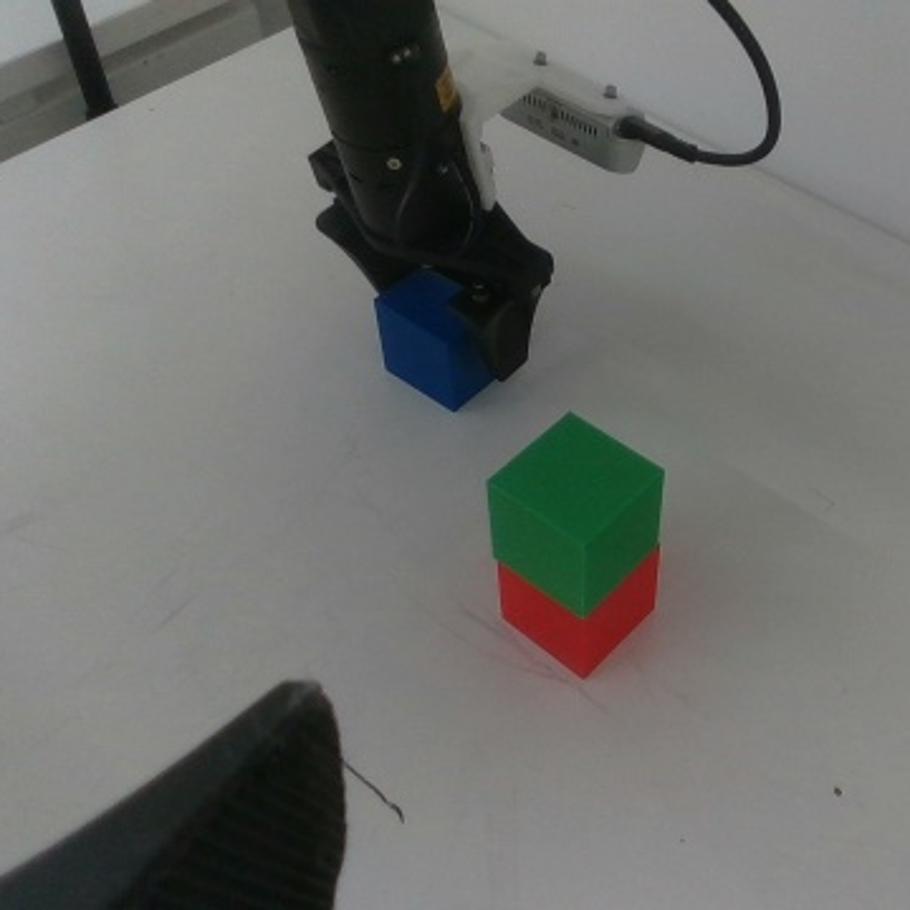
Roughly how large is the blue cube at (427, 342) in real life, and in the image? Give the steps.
Actual size ≈ 7.0 cm
Edges: (406, 278), (450, 407)
Size in the image = √((450 − 406)² + (407 − 278)²) = 136 px
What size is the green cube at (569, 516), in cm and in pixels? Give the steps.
Actual size ≈ 7.0 cm
Edges: (526, 580), (621, 442)
Size in the image = √((621 − 526)² + (580 − 442)²) = 168 px
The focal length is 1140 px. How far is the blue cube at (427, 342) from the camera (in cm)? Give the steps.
Depth = focal length × actual size / size in the image = 1140 × 7.0 / 136 = 58.7 cm
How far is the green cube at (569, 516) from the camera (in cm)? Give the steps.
Depth = focal length × actual size / size in the image = 1140 × 7.0 / 168 = 47.5 cm
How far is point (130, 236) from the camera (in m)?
0.677
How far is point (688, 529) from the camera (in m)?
0.564
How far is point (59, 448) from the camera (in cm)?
57.0
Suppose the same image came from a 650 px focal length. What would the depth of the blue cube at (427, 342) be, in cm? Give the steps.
Depth = focal length × actual size / size in the image = 650 × 7.0 / 136 = 33.5 cm
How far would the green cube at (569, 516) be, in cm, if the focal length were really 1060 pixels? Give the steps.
Depth = focal length × actual size / size in the image = 1060 × 7.0 / 168 = 44.2 cm
